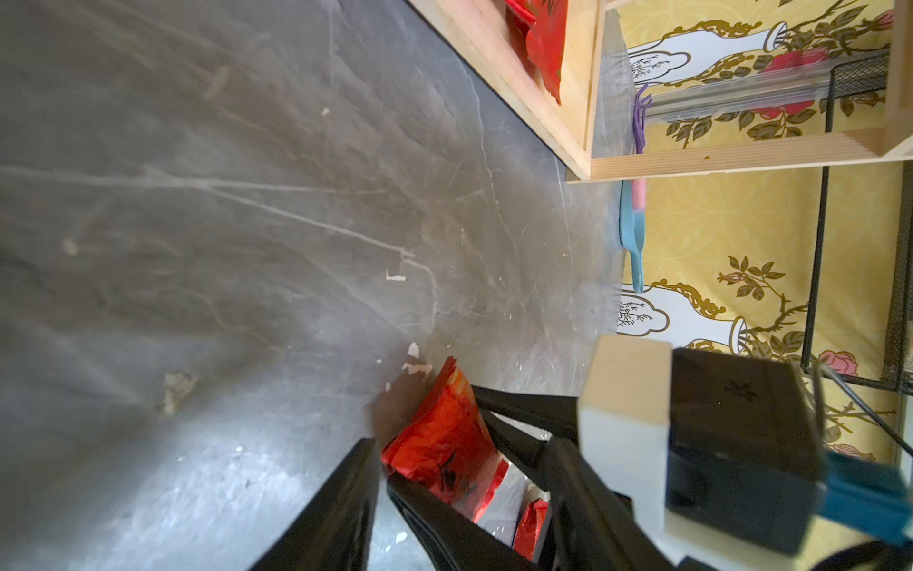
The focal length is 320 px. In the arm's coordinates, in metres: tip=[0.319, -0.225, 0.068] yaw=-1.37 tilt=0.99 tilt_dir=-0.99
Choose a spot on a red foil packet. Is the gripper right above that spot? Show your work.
Red foil packet: at (445, 453)
Going straight down, the gripper lands at: (333, 393)
Error right in the picture ≈ 0.038 m
Error up in the picture ≈ -0.036 m
Picture right, in the arm's axes = (cos(yaw), sin(yaw)) = (cos(-1.37), sin(-1.37)) = (0.199, -0.980)
Picture up, in the arm's axes = (-sin(yaw), cos(yaw)) = (0.980, 0.199)
Move = error right · picture right + error up · picture up = 0.038 · (0.199, -0.980) + (-0.036) · (0.980, 0.199) = (-0.028, -0.044) m
Target = tip + move = (0.319, -0.225) + (-0.028, -0.044) = (0.291, -0.269) m
Distance to move = √((-0.028)² + (-0.044)²) = 0.052 m
Lined up (within 0.02 m)? 0.052 ≥ 0.02, so no
